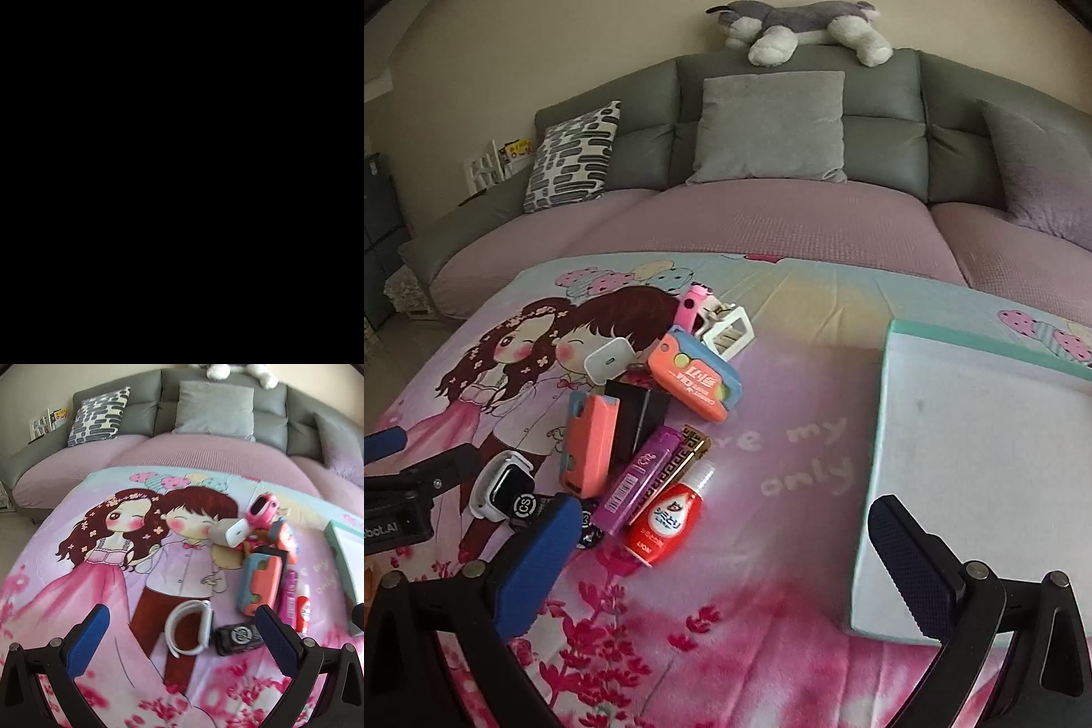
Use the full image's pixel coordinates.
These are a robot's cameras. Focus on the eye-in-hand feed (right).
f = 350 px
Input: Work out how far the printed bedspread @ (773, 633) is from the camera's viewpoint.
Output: About 13.7 cm.
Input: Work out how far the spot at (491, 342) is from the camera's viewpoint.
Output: About 37.0 cm.
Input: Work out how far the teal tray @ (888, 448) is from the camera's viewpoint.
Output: About 20.8 cm.
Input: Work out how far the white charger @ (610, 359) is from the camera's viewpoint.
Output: About 27.0 cm.
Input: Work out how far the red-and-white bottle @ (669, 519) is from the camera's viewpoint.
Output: About 18.0 cm.
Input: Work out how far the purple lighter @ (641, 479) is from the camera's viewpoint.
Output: About 19.3 cm.
